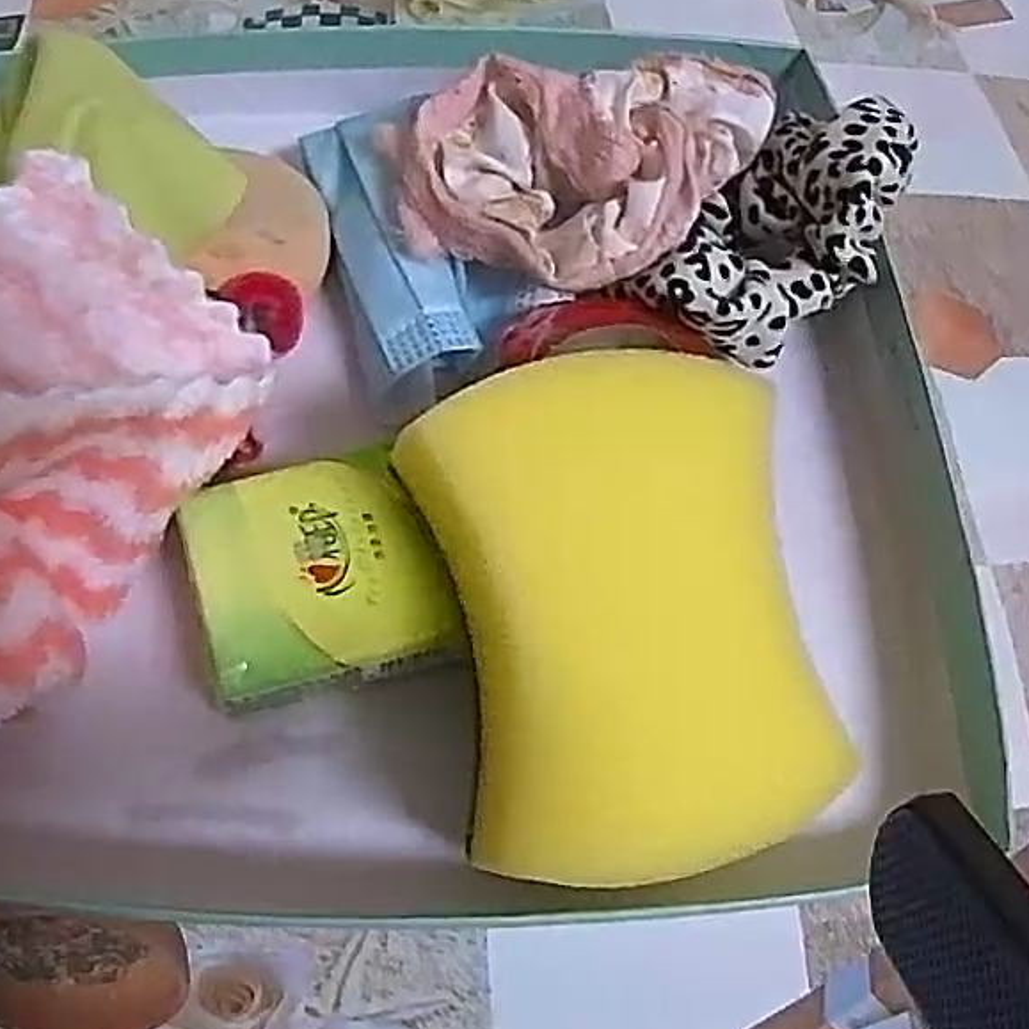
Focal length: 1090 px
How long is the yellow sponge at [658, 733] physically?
98 mm.
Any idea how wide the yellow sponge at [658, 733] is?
About 61 mm.
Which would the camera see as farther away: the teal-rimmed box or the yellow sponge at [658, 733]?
the teal-rimmed box
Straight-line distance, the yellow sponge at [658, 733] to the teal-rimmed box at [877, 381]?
Looks like 124 mm.
